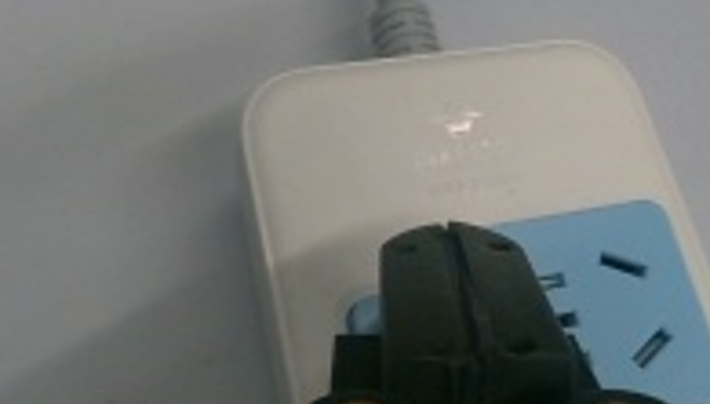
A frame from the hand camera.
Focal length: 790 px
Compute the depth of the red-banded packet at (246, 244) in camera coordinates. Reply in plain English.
I can't find the red-banded packet in this picture.
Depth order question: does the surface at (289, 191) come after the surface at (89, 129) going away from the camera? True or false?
false
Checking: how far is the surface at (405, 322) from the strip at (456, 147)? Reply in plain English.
About 5.2 cm apart.
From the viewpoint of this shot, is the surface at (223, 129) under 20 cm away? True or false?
true
